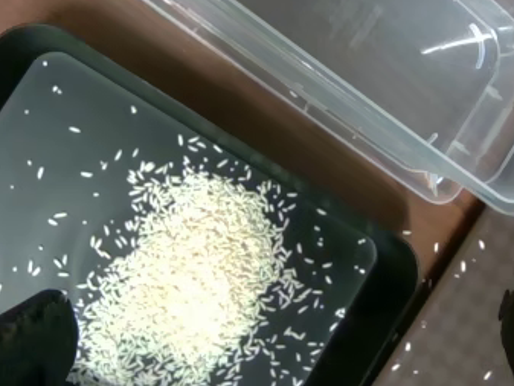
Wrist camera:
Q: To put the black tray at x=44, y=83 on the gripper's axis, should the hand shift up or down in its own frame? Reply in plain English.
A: You'd move down.
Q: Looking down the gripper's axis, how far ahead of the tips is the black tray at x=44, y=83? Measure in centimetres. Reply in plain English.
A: The black tray is 19.2 centimetres ahead.
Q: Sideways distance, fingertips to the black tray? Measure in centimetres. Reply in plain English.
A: I'd say 13.4 centimetres to the left.
